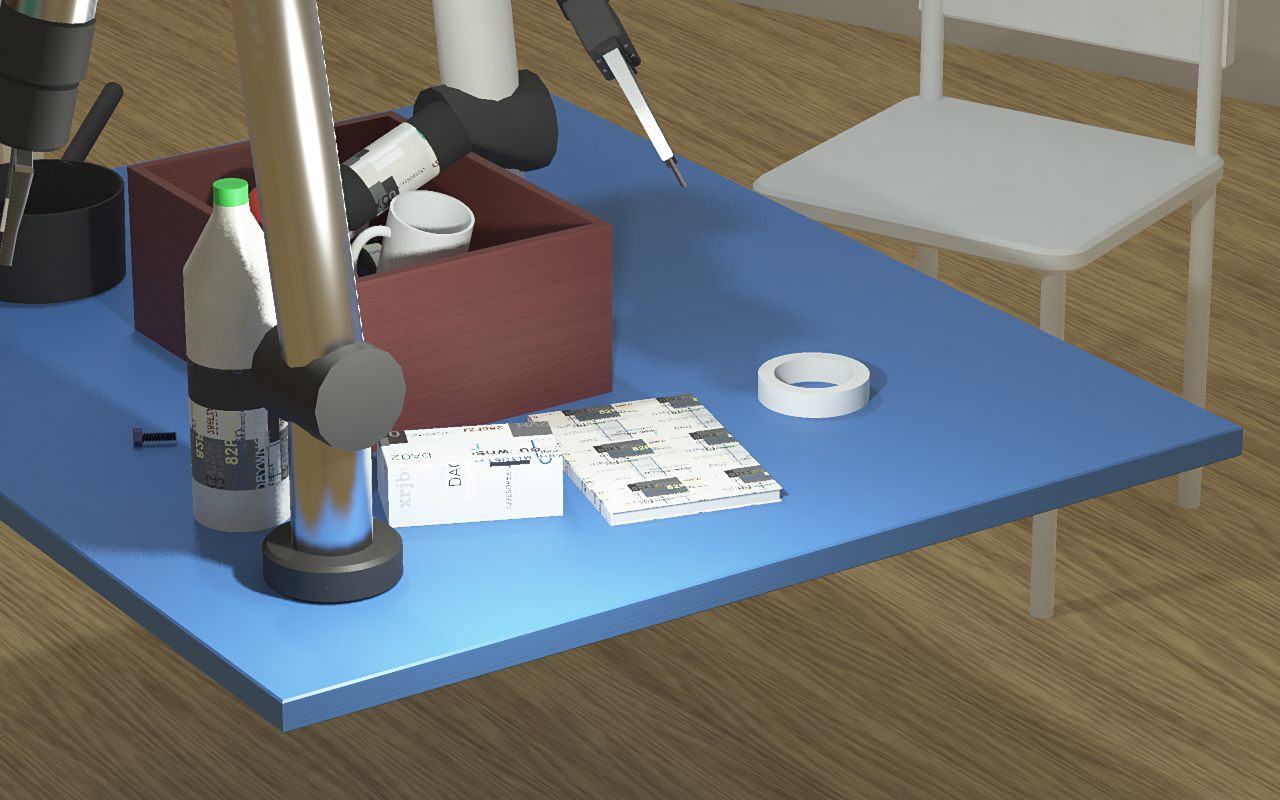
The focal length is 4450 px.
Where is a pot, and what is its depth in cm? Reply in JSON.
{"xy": [69, 222], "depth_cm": 442.7}
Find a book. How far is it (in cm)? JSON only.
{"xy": [656, 460], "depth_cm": 405.1}
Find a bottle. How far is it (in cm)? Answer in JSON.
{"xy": [402, 161], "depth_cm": 422.9}
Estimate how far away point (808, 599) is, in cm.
525.4
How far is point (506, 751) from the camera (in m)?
4.889
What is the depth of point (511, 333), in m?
4.147
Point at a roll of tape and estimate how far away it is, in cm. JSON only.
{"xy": [813, 398], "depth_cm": 417.0}
